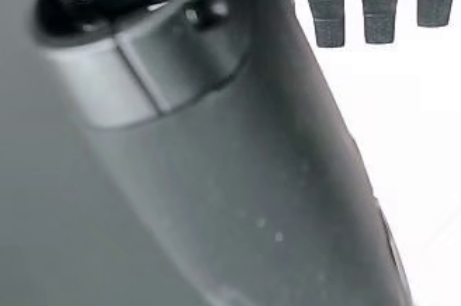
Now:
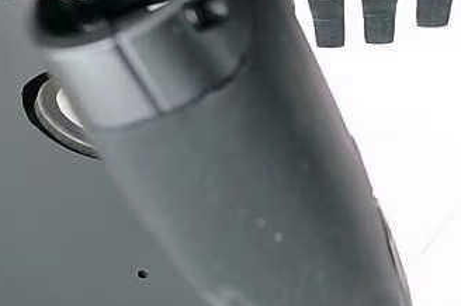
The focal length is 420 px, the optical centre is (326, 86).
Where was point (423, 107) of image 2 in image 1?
[448, 93]
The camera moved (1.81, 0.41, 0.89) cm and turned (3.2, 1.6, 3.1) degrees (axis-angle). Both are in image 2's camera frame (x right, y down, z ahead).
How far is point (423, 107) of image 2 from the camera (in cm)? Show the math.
In image 1: (448, 93)
Lens distortion: small
Without the rotation = (448, 93) rotated by (-3.2, -1.6, -3.1) degrees = (436, 110)
Disparity in x = 436 - 423 = 13 px
Pixels from centre = 436 - 326 = 110 px
Depth = (focal length * move right - pixels from centre * move ahead) / disparity = (420 * 1.81 - 110 * 0.89) / 13 = (760.2 - 97.9) / 13 = 662.3 / 13 = 50.9 cm
